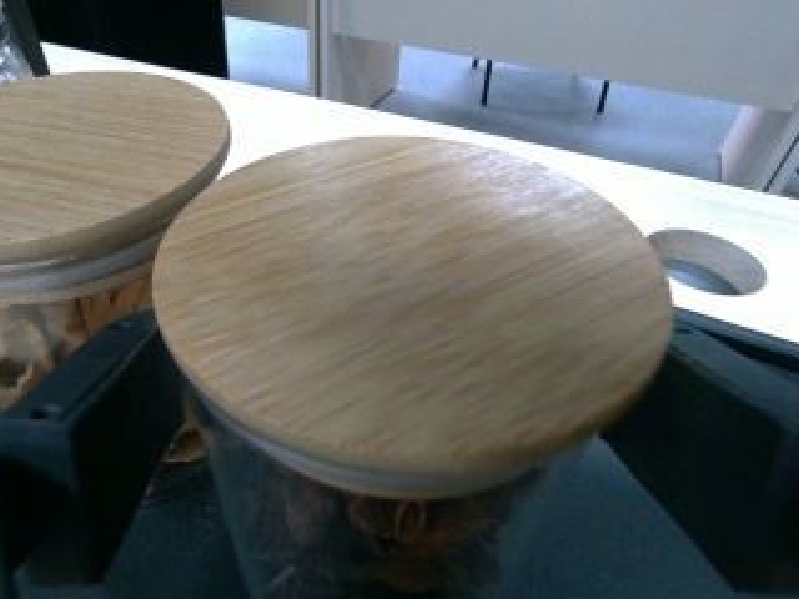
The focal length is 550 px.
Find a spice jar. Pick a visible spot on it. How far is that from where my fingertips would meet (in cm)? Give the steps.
Where the fingertips would meet: at (382, 332), depth ≈ 11.2 cm
Spice jar: at (415, 303), depth ≈ 6.4 cm
Ahead = object depth - fingertip depth = 6.4 - 11.2 = -4.8 cm
Right of the fingertips ≈ 0.0 cm
Down from the fingertips ≈ -0.6 cm
Distance = √(ahead² + right² + down²) = √((-4.8)² + 0.0² + (-0.6)²) = 4.8 cm
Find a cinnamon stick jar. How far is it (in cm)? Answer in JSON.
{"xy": [18, 193], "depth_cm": 8.9}
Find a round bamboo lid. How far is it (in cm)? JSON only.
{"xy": [46, 168], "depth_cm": 9.5}
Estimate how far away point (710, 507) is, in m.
0.071
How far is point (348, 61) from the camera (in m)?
1.754
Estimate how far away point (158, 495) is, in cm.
15.3
